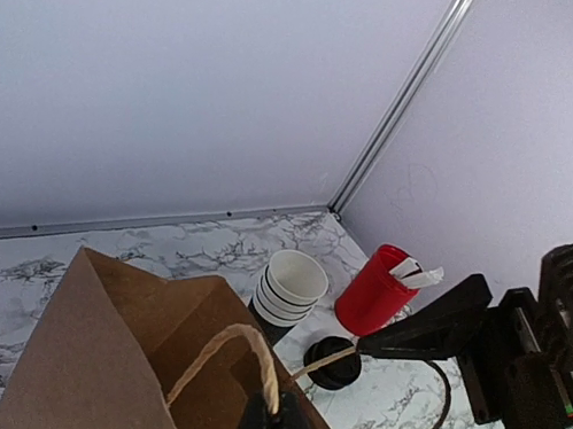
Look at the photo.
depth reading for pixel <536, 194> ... 27.0 inches
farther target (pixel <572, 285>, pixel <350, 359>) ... Pixel <350, 359>
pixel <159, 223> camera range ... 27.9 inches
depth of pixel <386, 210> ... 38.4 inches
